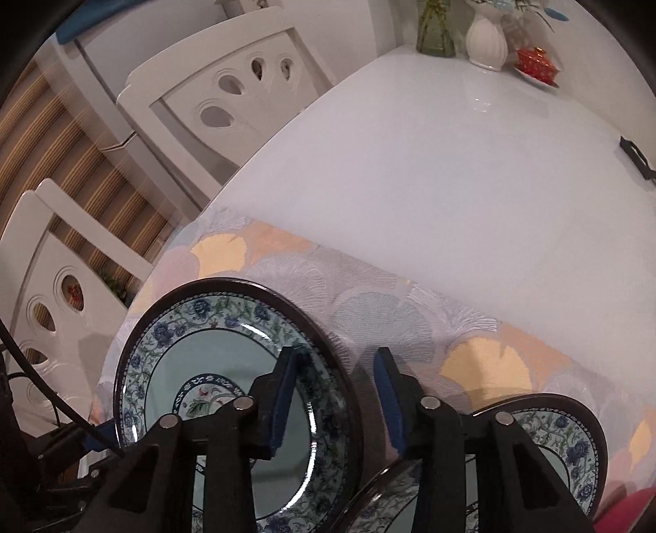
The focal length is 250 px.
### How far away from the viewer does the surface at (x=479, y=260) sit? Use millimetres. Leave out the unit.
143

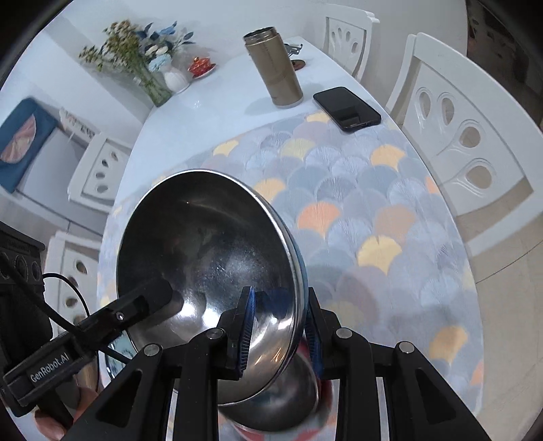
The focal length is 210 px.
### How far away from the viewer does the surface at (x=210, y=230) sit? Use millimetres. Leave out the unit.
129

